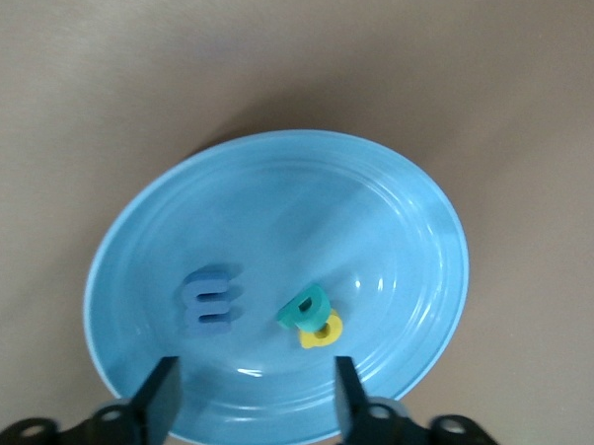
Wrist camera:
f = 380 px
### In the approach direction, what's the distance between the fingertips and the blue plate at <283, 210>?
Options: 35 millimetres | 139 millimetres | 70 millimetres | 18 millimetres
35 millimetres

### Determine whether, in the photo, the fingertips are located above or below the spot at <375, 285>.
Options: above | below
below

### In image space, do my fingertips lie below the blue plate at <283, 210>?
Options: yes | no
yes

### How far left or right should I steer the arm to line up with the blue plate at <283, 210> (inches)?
0.5 inches to the right

